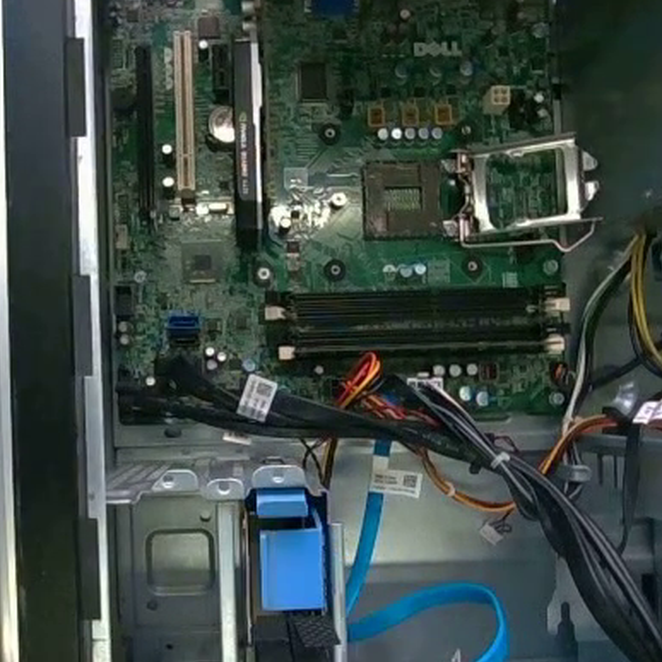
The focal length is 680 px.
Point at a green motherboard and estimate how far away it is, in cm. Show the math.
Position in the image: (370, 88)
Edges: (329, 1), (338, 377)
Apparent span = sqrt((338 - 329)^2 + (377 - 1)^2) = 376 px
Actual span: about 20.7 cm
Distance = focal length * actual span / apparent span = 680 * 20.7 / 376 = 37.4 cm
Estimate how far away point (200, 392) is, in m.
0.310
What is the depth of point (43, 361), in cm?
20.8
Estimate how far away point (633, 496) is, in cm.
29.5
